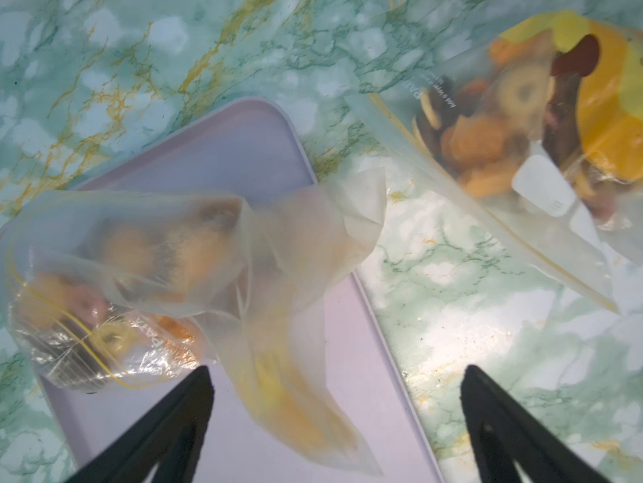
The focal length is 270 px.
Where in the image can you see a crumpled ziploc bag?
(141, 259)

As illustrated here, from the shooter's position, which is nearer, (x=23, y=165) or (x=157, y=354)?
(x=157, y=354)

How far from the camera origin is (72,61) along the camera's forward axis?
0.223m

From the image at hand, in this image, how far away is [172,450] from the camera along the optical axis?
3.31 inches

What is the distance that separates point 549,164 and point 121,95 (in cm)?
30.0

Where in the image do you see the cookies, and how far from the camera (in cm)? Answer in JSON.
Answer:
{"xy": [116, 335], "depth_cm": 18.1}

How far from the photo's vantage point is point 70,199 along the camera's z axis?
22.8 centimetres

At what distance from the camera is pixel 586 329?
0.665 feet

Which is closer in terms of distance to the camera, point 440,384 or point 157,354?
point 157,354

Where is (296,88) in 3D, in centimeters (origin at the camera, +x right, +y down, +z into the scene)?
(-1.9, -11.2, 20.6)

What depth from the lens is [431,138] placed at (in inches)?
7.15

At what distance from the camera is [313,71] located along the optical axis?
203mm

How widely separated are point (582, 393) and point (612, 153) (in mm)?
172

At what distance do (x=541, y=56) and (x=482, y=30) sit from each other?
0.208 ft

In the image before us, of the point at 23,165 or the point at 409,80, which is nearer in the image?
the point at 409,80

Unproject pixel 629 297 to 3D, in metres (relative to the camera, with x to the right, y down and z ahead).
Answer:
(0.234, 0.040, 0.198)

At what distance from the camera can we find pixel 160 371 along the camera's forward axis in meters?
0.192

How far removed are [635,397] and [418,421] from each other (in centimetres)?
16.5

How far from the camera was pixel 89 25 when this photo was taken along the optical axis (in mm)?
218
